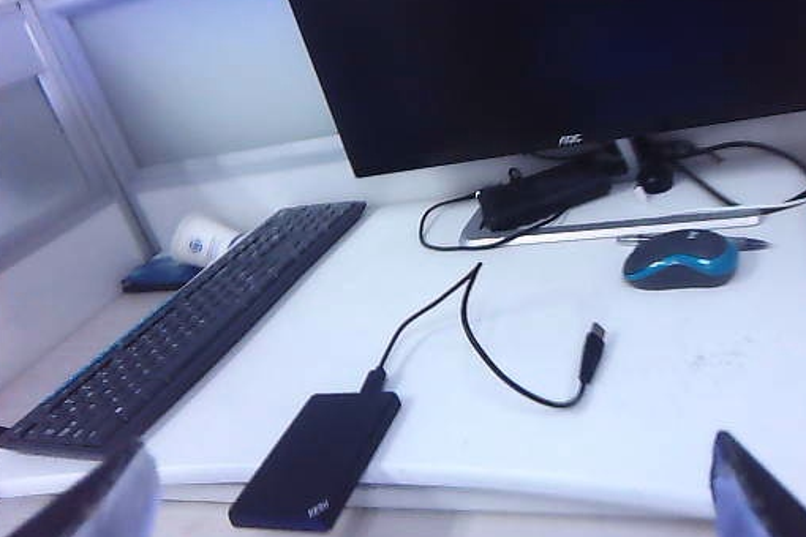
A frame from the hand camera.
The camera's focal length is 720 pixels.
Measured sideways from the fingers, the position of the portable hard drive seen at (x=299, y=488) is 133 millimetres left.
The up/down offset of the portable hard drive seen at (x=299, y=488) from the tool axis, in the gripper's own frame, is 357 millimetres down.
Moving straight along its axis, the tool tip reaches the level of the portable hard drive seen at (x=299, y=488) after 233 millimetres.
